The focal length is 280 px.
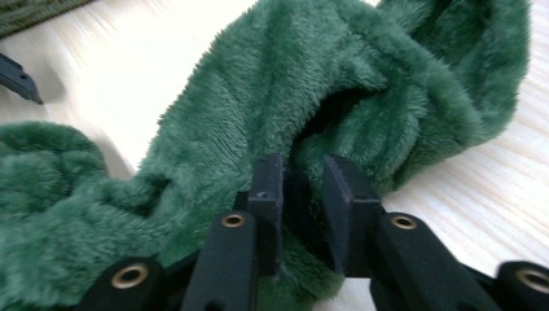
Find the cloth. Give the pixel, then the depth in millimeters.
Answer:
(311, 105), 114 millimeters

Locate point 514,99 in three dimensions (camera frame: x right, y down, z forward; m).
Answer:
(0.103, -0.024, 0.119)

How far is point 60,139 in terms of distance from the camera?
0.147 m

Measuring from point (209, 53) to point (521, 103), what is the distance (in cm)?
18.1

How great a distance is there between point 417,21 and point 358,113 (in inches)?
3.15

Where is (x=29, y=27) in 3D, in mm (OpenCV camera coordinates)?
(-213, -111, 244)

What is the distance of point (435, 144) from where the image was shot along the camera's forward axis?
11.5 centimetres

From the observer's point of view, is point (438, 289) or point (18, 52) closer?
point (438, 289)

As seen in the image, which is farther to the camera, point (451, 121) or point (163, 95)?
point (163, 95)

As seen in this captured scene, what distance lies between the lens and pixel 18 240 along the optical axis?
11.6 cm

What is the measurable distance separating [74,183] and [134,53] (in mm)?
118

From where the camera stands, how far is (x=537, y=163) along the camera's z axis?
147mm

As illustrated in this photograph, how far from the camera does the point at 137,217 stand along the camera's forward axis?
124 millimetres

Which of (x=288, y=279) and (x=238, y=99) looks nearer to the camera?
(x=288, y=279)

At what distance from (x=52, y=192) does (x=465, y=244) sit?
19.9cm

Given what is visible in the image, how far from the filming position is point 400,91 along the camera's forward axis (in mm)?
116

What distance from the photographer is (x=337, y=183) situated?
3.16 inches

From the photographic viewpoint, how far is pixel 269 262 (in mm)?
74
